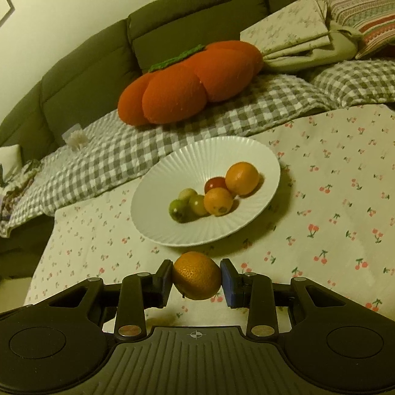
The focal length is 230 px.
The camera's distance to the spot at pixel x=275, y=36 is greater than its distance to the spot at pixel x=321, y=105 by 0.145 m.
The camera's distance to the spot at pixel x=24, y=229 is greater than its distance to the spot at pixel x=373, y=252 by 0.448 m.
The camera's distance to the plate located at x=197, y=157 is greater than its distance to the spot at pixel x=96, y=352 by 0.327 m.
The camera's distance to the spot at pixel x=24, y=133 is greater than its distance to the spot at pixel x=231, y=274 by 0.853 m.
